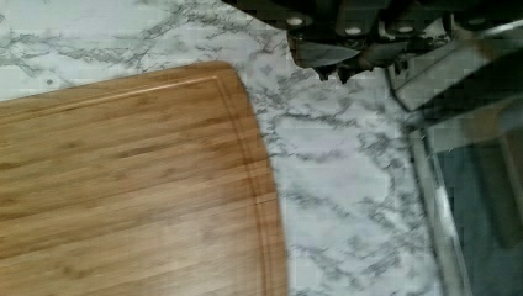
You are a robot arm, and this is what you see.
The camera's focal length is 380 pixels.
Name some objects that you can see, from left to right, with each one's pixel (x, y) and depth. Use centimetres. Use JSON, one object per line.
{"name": "wooden cutting board", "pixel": [157, 184], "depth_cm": 39.9}
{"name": "stainless steel sink", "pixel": [468, 147], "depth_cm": 38.1}

